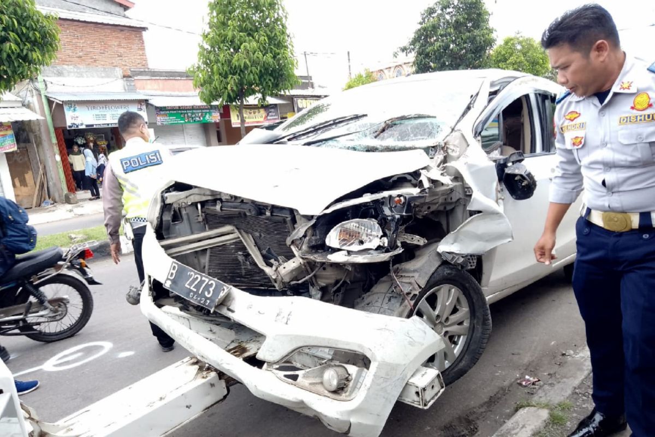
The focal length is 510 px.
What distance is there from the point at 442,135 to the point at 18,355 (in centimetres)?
377

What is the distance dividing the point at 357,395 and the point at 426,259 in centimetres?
84

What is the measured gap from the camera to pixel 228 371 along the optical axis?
2.22 meters

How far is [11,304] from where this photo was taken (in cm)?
417

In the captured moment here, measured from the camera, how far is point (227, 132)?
2034 centimetres

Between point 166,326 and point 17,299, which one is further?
point 17,299

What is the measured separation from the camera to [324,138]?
3490 mm

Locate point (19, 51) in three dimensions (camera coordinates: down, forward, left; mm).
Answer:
(-2357, 7148, 4341)

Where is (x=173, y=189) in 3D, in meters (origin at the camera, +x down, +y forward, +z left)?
(-0.18, 3.09, 0.94)

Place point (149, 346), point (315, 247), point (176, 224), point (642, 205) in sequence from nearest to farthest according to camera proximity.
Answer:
point (642, 205), point (315, 247), point (176, 224), point (149, 346)

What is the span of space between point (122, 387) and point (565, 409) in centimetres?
273

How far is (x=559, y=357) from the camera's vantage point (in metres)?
3.31

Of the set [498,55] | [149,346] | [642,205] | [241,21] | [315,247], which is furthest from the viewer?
[498,55]

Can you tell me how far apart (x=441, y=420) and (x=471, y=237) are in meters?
1.00

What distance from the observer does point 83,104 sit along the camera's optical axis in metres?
14.8

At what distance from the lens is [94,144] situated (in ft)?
53.5

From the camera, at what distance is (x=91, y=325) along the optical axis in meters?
4.68

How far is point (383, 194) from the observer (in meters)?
2.36

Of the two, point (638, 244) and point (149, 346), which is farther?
point (149, 346)

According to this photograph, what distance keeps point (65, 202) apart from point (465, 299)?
1510cm

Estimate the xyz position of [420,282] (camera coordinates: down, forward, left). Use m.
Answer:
(0.31, 2.46, -0.45)

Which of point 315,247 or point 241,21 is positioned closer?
point 315,247

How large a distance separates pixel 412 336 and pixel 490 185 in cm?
116
